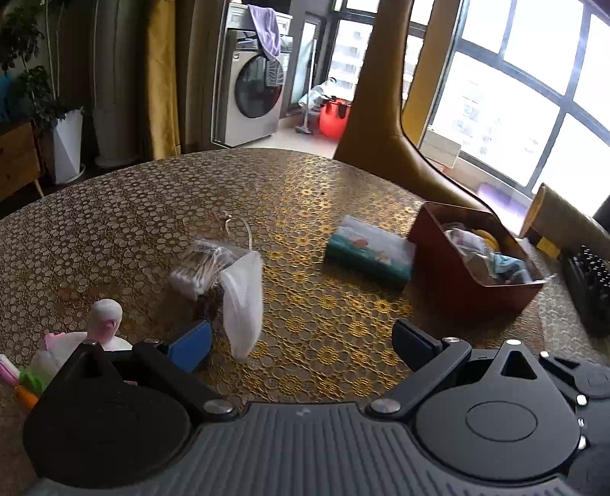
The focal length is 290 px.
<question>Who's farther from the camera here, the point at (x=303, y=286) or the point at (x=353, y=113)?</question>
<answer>the point at (x=353, y=113)</answer>
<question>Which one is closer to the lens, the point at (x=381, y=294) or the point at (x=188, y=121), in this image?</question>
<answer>the point at (x=381, y=294)</answer>
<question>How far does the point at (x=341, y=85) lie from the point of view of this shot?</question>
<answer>2425 mm</answer>
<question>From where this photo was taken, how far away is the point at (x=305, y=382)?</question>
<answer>242 mm</answer>
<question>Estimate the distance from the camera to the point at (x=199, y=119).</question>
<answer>1432 mm</answer>
